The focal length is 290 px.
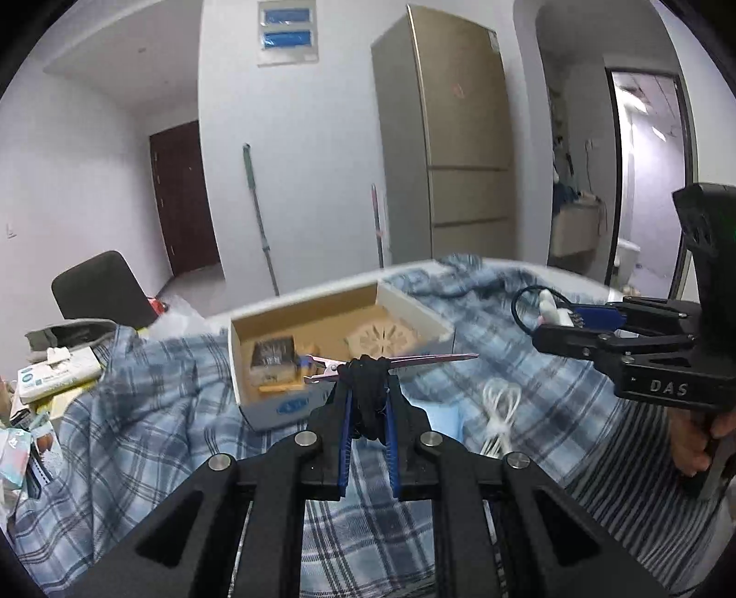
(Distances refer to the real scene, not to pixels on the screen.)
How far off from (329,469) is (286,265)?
1.491 m

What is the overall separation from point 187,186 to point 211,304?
6.418 ft

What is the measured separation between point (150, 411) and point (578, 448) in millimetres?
440

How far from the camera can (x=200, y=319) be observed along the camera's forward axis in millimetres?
430

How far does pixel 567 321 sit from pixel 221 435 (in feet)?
0.968

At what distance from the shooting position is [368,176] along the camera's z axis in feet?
4.806

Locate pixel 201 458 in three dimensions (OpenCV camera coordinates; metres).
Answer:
(-0.160, 0.151, 0.206)

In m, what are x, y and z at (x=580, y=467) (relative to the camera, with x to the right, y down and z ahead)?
(0.182, 0.141, 0.158)

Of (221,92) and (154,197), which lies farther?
(154,197)

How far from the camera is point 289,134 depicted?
1.236 m

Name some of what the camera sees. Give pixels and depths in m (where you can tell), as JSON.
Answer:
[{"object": "pink card", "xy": [433, 358]}, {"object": "open cardboard box", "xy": [276, 322], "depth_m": 0.399}, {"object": "white plush", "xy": [548, 309], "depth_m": 0.150}]

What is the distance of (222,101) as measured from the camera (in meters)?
1.032

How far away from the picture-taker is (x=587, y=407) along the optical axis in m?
0.213

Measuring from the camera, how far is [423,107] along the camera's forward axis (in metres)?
0.947

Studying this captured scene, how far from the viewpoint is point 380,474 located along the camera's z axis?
195 mm

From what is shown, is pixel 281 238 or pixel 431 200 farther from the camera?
pixel 281 238

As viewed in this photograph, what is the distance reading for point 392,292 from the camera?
1.391ft

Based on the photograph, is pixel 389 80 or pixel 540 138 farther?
pixel 540 138
